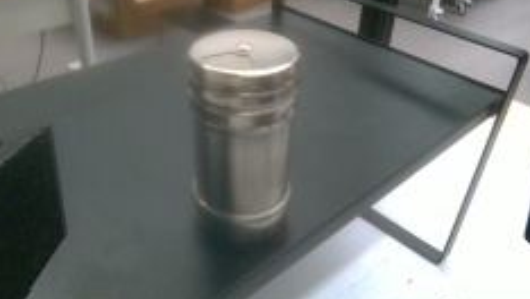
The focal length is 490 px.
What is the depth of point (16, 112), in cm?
28.3
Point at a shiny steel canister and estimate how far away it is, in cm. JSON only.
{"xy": [243, 62], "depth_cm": 16.9}
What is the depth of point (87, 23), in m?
1.728
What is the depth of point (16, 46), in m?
2.265
